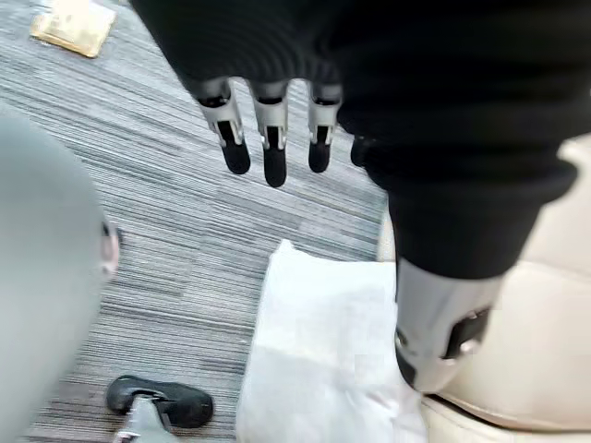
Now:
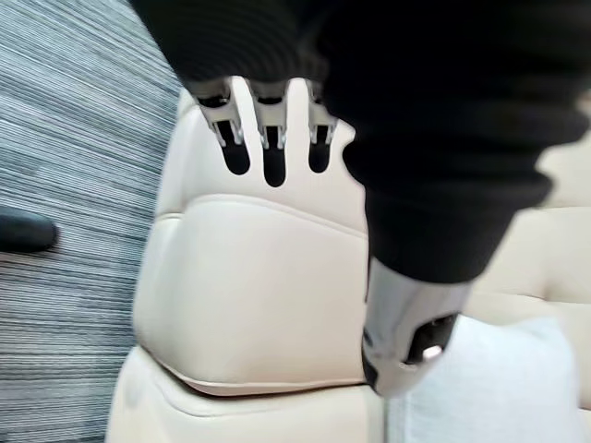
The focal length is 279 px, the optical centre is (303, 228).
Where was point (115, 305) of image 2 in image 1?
hidden
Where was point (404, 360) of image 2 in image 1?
on the gripper
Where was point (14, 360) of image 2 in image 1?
hidden
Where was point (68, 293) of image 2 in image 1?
hidden
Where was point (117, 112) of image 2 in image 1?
[345, 176]
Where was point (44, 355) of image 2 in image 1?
hidden
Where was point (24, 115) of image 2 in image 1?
[296, 185]
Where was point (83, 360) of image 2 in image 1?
hidden
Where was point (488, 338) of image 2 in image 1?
out of view
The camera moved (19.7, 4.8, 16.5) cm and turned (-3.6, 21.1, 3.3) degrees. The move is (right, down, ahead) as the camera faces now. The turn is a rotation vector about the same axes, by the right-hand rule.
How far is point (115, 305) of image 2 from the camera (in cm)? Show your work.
Match in image 1: hidden, so can't triangulate
Estimated depth ~ 53.2 cm
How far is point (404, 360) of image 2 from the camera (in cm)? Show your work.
Match in image 1: it moves with the camera, so can't triangulate
Estimated depth ~ 8.5 cm
